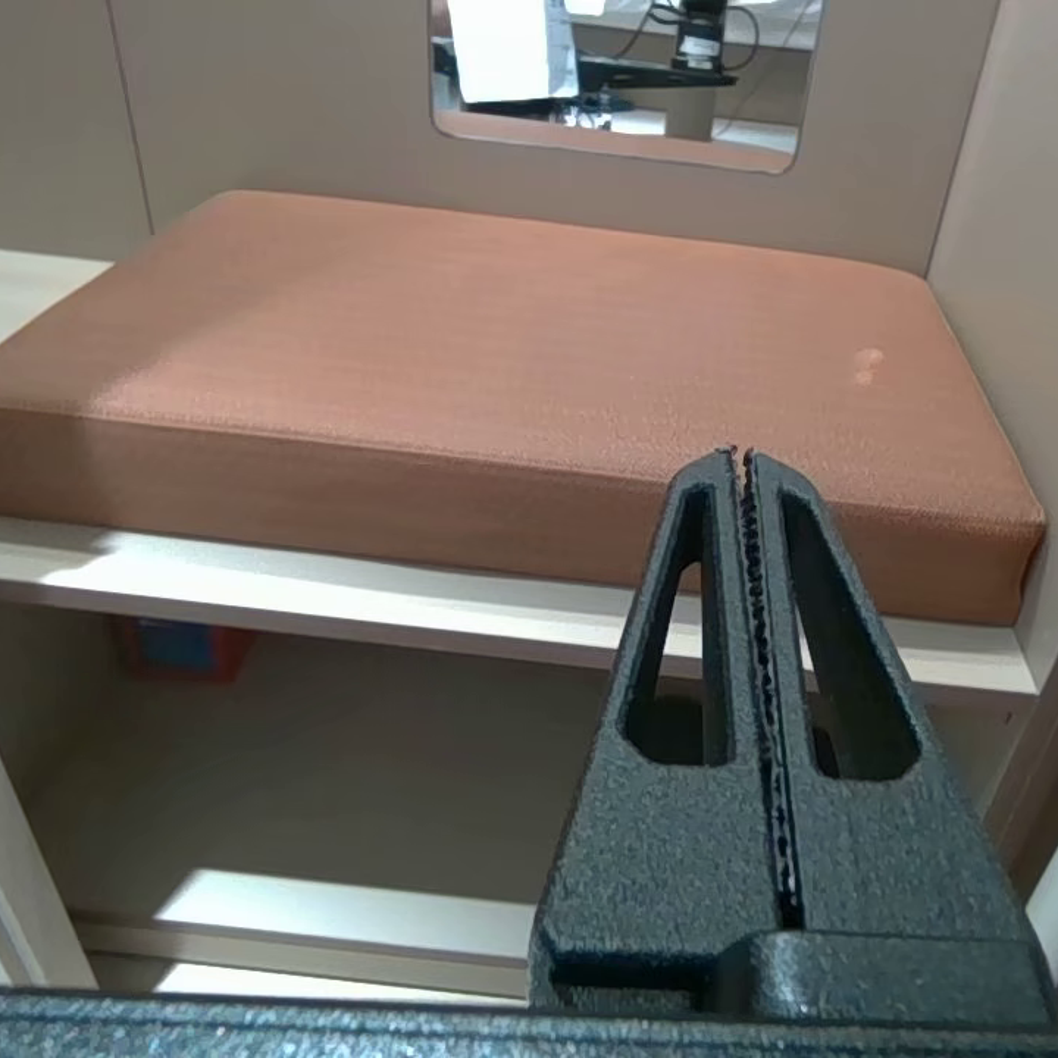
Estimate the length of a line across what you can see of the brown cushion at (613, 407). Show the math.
True size ≈ 64.7 cm
Endpoints: (9, 338), (1011, 453)
Size in the image = sqrt((1011 - 9)^2 + (453 - 338)^2) = 1009 px
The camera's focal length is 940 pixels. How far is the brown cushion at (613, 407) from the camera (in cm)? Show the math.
Depth = focal length * true size / size in the image = 940 * 64.7 / 1009 = 60.3 cm
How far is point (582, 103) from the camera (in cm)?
86.3
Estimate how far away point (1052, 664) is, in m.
0.543
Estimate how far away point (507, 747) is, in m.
0.899
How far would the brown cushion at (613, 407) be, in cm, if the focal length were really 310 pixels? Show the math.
Depth = focal length * true size / size in the image = 310 * 64.7 / 1009 = 19.9 cm
